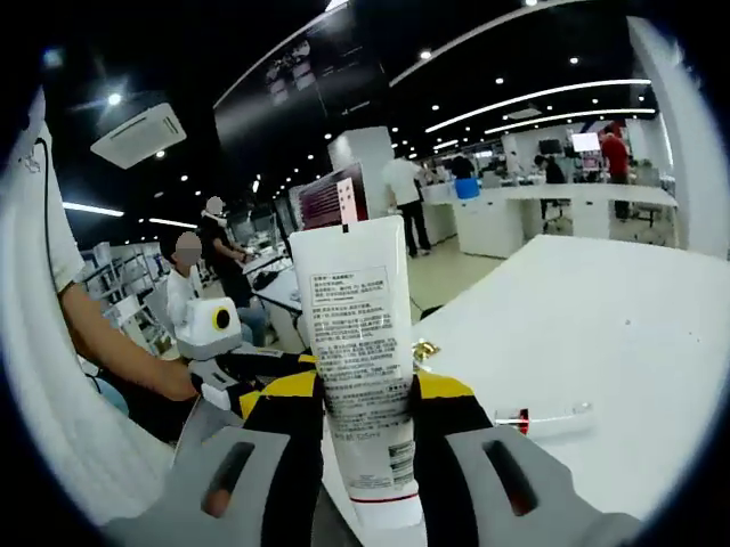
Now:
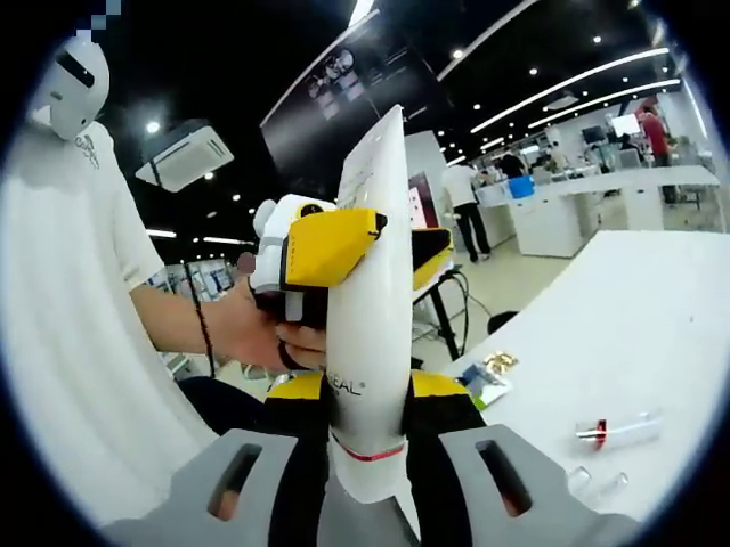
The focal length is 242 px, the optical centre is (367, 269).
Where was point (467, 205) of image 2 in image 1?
[412, 203]
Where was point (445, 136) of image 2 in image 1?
[399, 132]
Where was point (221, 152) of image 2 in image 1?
[175, 130]
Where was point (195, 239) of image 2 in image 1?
[141, 220]
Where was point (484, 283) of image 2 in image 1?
[420, 277]
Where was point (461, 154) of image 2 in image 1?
[412, 152]
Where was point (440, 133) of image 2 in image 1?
[394, 130]
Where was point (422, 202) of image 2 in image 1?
[355, 191]
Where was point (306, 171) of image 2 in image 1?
[250, 157]
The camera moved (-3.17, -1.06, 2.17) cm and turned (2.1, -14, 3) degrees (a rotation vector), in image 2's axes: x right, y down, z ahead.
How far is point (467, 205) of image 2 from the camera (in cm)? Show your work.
Match in image 1: (412, 203)
Lens distortion: too large to triangulate
Depth by eye ≈ 313.2 cm
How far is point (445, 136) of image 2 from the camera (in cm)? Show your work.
Match in image 1: (399, 132)
Lens distortion: too large to triangulate
Depth by eye ≈ 469.6 cm
